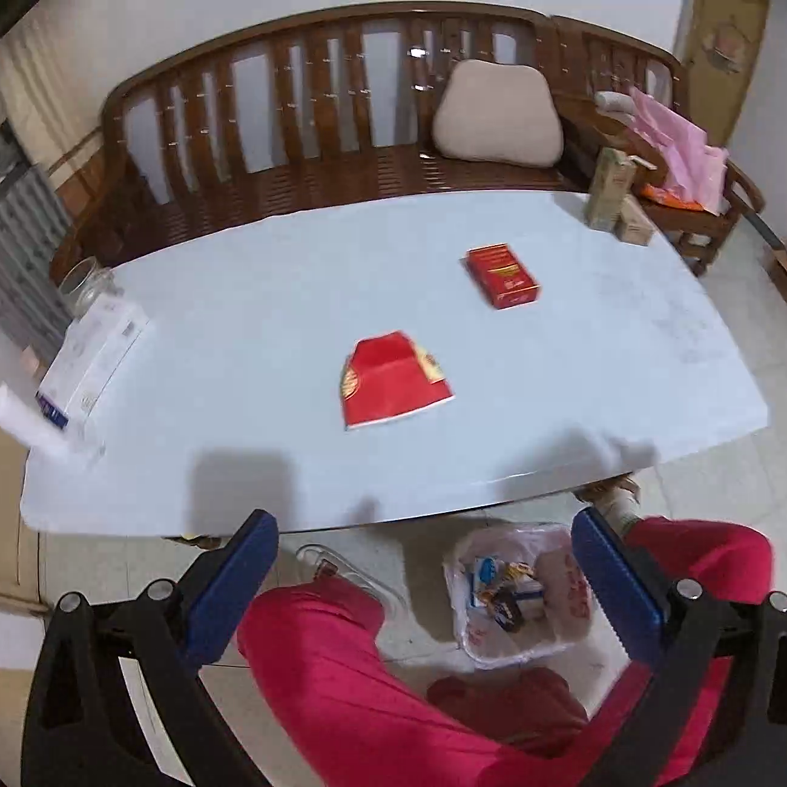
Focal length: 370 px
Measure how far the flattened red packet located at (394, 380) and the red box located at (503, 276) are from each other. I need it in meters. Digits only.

0.187

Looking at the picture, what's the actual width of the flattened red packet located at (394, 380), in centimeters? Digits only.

9.6

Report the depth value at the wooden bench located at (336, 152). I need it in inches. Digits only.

40.9

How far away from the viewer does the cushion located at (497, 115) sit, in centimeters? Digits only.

89.2

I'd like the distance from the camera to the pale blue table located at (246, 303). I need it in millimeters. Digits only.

426

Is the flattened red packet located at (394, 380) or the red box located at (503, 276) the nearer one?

flattened red packet

